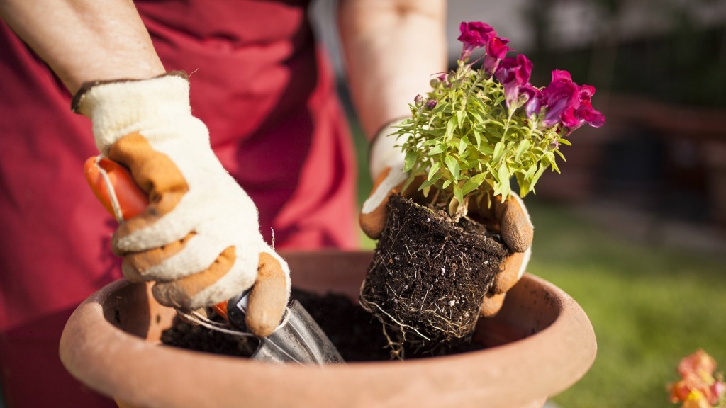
Input: Need depth of the glove cuff seen at column 132, row 106 from the camera.
Output: Roughly 56.5 centimeters from the viewpoint.
Input: Please report the distance between the lens and the exposed plant root.
Output: Estimated at 61.5 centimeters.
Input: What depth would a depth sensor at the camera report for the spot at pixel column 469, row 289?
Output: 61.9 centimeters, roughly.
Input: Distance from camera to the spot at pixel column 48, row 209 minus distance to the spot at pixel column 434, row 114: what is it?
Output: 13.2 centimeters, approximately.
Input: Find out if the metal trowel seen at column 234, row 311 is farther than 75 centimeters from the camera
Answer yes or no.
Output: no
Input: In this picture, how far from the camera is the clay pot rim?
Output: Maybe 50.8 centimeters.
Input: depth from camera for the spot at pixel column 305, row 139
Output: Approximately 91.2 centimeters.
